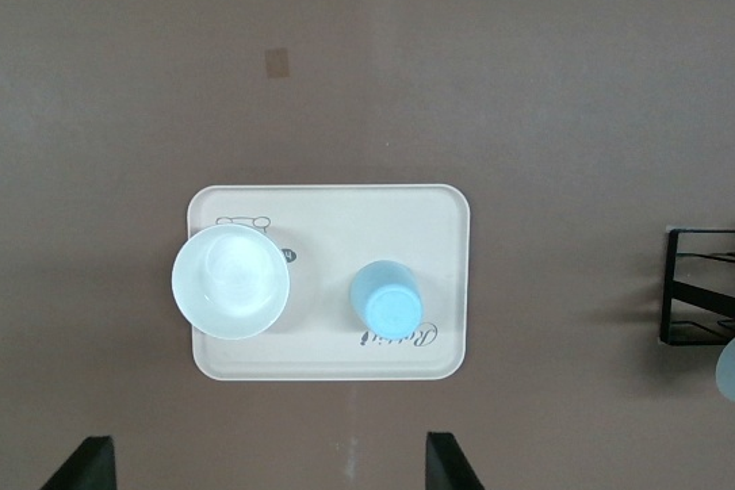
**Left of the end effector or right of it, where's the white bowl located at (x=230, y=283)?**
left

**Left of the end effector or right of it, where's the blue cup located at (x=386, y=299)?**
right

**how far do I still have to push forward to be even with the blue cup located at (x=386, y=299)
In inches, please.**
roughly 13.2 inches

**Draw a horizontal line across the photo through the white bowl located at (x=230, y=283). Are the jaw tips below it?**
yes

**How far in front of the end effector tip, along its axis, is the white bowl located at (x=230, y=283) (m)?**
roughly 0.408 meters

